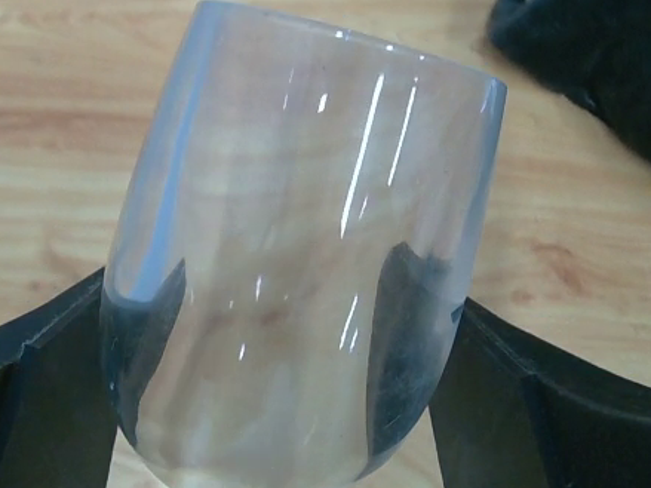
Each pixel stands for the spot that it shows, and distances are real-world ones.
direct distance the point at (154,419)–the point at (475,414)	0.057 meters
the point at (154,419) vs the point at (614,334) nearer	The point at (154,419)
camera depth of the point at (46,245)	0.219 meters
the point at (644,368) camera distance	0.224 meters
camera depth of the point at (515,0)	0.242 meters
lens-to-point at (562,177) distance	0.236 meters
